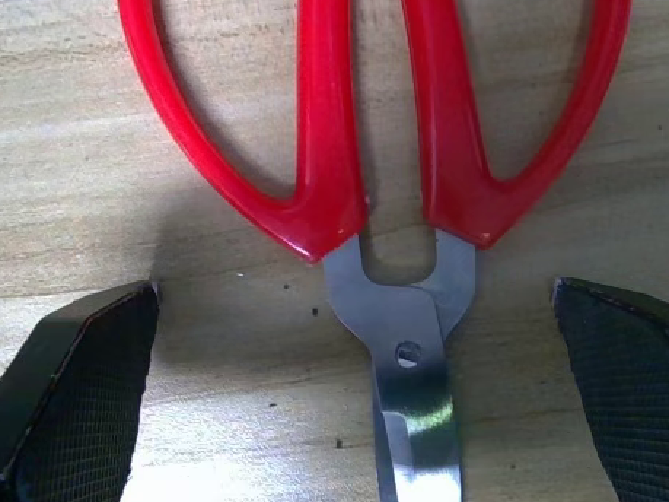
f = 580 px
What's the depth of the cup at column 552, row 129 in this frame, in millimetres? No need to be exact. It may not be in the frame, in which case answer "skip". skip
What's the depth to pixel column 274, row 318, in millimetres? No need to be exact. 105
